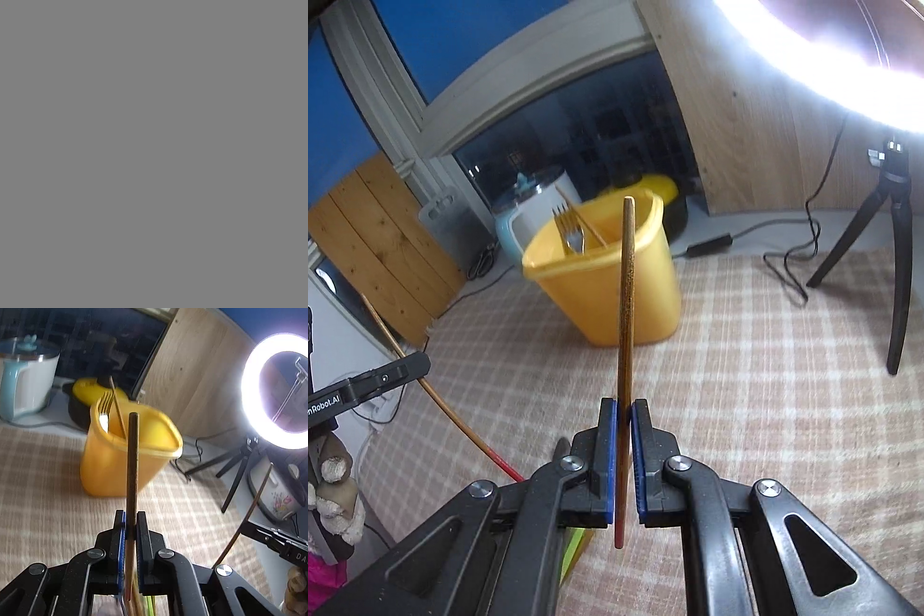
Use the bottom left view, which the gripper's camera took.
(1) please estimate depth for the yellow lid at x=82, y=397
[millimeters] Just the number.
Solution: 376
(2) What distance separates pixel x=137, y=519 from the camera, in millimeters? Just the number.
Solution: 106
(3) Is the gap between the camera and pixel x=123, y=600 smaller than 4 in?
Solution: no
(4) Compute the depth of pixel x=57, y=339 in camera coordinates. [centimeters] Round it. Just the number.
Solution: 42
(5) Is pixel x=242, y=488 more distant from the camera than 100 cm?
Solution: no
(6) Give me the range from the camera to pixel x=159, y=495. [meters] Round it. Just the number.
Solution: 0.41
